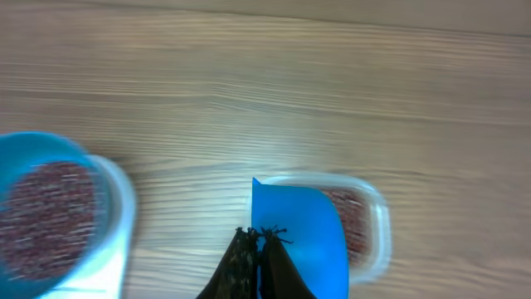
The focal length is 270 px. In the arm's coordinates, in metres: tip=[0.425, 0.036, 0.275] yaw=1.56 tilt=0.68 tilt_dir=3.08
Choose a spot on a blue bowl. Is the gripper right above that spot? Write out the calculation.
Blue bowl: at (30, 149)
Where the gripper would land: (255, 224)
Offset right in the image ≈ -0.257 m
Offset up in the image ≈ 0.081 m
Image right, in the arm's axes = (cos(yaw), sin(yaw)) = (cos(1.56), sin(1.56)) = (0.011, 1.000)
Image up, in the arm's axes = (-sin(yaw), cos(yaw)) = (-1.000, 0.011)
Move = offset right · image right + offset up · image up = -0.257 · (0.011, 1.000) + 0.081 · (-1.000, 0.011) = (-0.084, -0.256) m
New position = tip + move = (0.425, 0.036) + (-0.084, -0.256) = (0.341, -0.220) m
Distance to move = √((-0.084)² + (-0.256)²) = 0.269 m
Lined up (within 0.02 m)? 0.269 ≥ 0.02, so no
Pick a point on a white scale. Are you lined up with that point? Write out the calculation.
White scale: at (94, 281)
Where the gripper would land: (255, 224)
Offset right in the image ≈ -0.192 m
Offset up in the image ≈ -0.068 m
Image right, in the arm's axes = (cos(yaw), sin(yaw)) = (cos(1.56), sin(1.56)) = (0.011, 1.000)
Image up, in the arm's axes = (-sin(yaw), cos(yaw)) = (-1.000, 0.011)
Move = offset right · image right + offset up · image up = -0.192 · (0.011, 1.000) + (-0.068) · (-1.000, 0.011) = (0.066, -0.193) m
New position = tip + move = (0.425, 0.036) + (0.066, -0.193) = (0.491, -0.157) m
Distance to move = √(0.066² + (-0.193)²) = 0.204 m
Lined up (within 0.02 m)? 0.204 ≥ 0.02, so no
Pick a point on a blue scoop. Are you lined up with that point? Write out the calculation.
Blue scoop: at (299, 207)
Where the gripper would land: (255, 224)
Offset right in the image ≈ 0.022 m
Offset up in the image ≈ 0.015 m
Image right, in the arm's axes = (cos(yaw), sin(yaw)) = (cos(1.56), sin(1.56)) = (0.011, 1.000)
Image up, in the arm's axes = (-sin(yaw), cos(yaw)) = (-1.000, 0.011)
Move = offset right · image right + offset up · image up = 0.022 · (0.011, 1.000) + 0.015 · (-1.000, 0.011) = (-0.015, 0.022) m
New position = tip + move = (0.425, 0.036) + (-0.015, 0.022) = (0.410, 0.058) m
Distance to move = √((-0.015)² + 0.022²) = 0.027 m
Lined up (within 0.02 m)? 0.027 ≥ 0.02, so no
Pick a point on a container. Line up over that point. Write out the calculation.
Container: at (366, 271)
Where the gripper would land: (255, 224)
Offset right in the image ≈ 0.123 m
Offset up in the image ≈ -0.047 m
Image right, in the arm's axes = (cos(yaw), sin(yaw)) = (cos(1.56), sin(1.56)) = (0.011, 1.000)
Image up, in the arm's axes = (-sin(yaw), cos(yaw)) = (-1.000, 0.011)
Move = offset right · image right + offset up · image up = 0.123 · (0.011, 1.000) + (-0.047) · (-1.000, 0.011) = (0.048, 0.122) m
New position = tip + move = (0.425, 0.036) + (0.048, 0.122) = (0.473, 0.158) m
Distance to move = √(0.048² + 0.122²) = 0.131 m
Lined up to begin with (within 0.02 m)? 0.131 ≥ 0.02, so no
